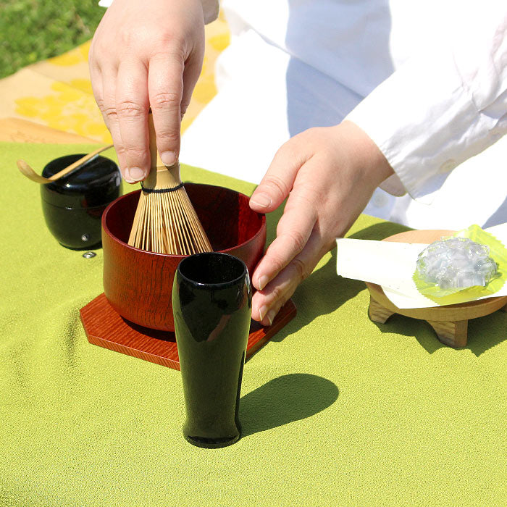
Query: How far should the jaws open to grab the red lacquer bowl at <157, 270>?
(1) 6.3 centimeters
(2) 15.9 centimeters
(3) 10.0 centimeters
Result: (3) 10.0 centimeters
Query: How far should the jaws open to grab the lidded black tea caddy at <79, 199>?
(1) 42.7 centimeters
(2) 20.7 centimeters
(3) 4.9 centimeters
(4) 10.0 centimeters
Result: (3) 4.9 centimeters
Query: Sanity check: how long is the black lacquer cup at <211, 344> really?
(1) 9.8 centimeters
(2) 40.0 centimeters
(3) 15.7 centimeters
(4) 25.1 centimeters
Result: (1) 9.8 centimeters
Query: Depth reading at the lidded black tea caddy at <79, 199>?
(1) 70.0 centimeters
(2) 34.0 centimeters
Result: (1) 70.0 centimeters
Query: Is the wooden coaster at <157, 340> the larger one, or is the lidded black tea caddy at <79, 199>?
(1) the wooden coaster
(2) the lidded black tea caddy
Result: (1) the wooden coaster
